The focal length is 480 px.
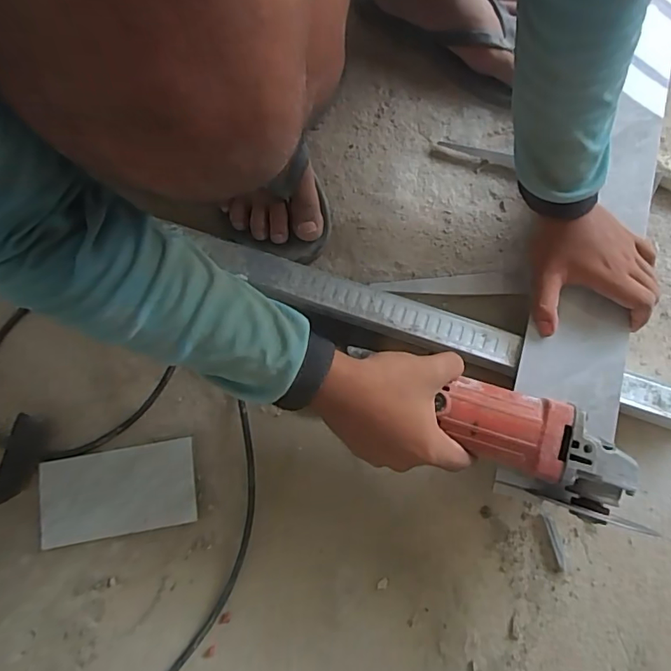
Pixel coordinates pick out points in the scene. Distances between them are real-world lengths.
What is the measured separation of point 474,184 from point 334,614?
465mm

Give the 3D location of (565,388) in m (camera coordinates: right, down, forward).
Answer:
(0.218, 0.049, 0.439)

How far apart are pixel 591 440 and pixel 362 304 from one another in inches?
9.27

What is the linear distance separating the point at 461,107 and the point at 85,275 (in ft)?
1.504

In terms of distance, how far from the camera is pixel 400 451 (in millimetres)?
364

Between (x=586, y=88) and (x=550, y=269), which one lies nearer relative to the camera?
(x=586, y=88)

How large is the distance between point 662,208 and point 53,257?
1.912ft

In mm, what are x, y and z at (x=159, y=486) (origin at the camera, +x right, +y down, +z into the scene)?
(-163, 141, 497)

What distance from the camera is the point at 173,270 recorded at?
12.81 inches

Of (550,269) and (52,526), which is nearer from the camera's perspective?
(550,269)

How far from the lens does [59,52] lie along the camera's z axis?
159 mm

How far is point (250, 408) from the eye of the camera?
50.4 centimetres

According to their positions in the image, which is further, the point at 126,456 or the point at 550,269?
the point at 126,456

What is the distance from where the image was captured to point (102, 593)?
0.492 meters

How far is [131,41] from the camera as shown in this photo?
0.499 ft

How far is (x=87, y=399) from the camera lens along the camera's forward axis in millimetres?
518

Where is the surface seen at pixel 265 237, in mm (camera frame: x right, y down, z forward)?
(-71, -106, 521)

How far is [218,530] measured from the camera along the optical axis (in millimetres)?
492

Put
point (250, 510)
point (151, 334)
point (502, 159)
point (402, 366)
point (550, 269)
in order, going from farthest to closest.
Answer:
1. point (502, 159)
2. point (250, 510)
3. point (550, 269)
4. point (402, 366)
5. point (151, 334)

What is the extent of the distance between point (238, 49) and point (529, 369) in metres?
0.378

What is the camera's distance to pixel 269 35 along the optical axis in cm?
16.3

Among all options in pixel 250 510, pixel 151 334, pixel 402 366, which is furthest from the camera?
pixel 250 510

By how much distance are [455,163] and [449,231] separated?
8.6 cm
